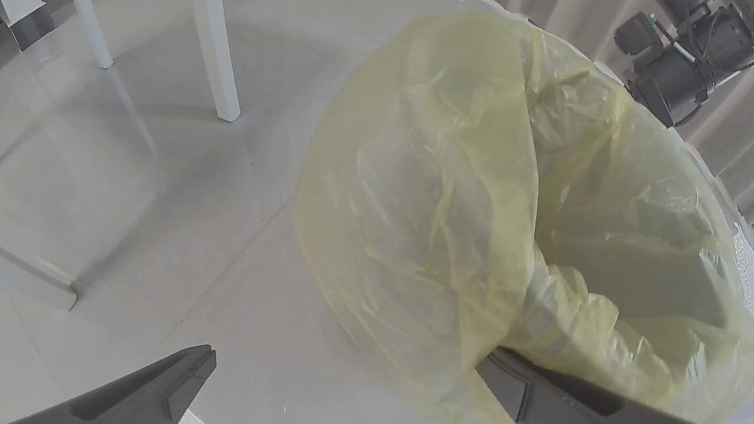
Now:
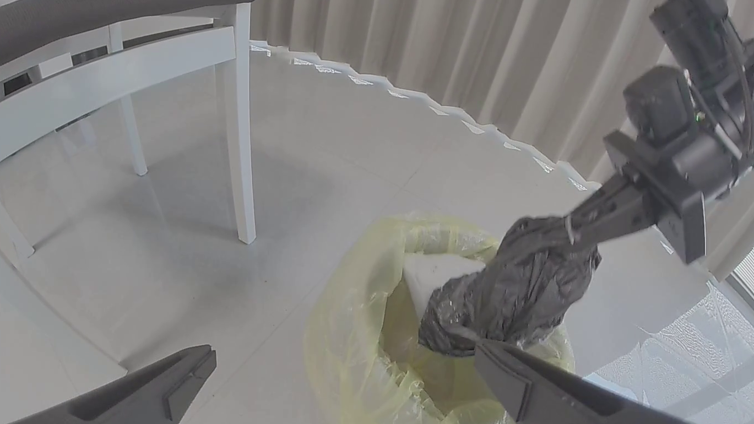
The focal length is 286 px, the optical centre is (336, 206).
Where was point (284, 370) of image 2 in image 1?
[280, 278]
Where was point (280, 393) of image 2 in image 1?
[274, 310]
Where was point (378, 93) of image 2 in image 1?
out of view
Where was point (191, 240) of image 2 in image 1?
[161, 125]
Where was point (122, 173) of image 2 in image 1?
[87, 70]
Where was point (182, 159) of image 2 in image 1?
[156, 45]
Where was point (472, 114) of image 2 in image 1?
[499, 1]
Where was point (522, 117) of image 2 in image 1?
[557, 8]
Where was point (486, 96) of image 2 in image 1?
out of view
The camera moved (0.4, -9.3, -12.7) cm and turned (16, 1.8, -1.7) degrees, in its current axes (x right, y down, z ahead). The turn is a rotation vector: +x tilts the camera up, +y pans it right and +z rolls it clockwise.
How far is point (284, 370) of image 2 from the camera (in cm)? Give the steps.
In image 1: (280, 278)
Lens distortion: too large to triangulate
Depth ≈ 40.1 cm
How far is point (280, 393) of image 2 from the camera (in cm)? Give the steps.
In image 1: (274, 310)
Lens distortion: too large to triangulate
Depth ≈ 37.4 cm
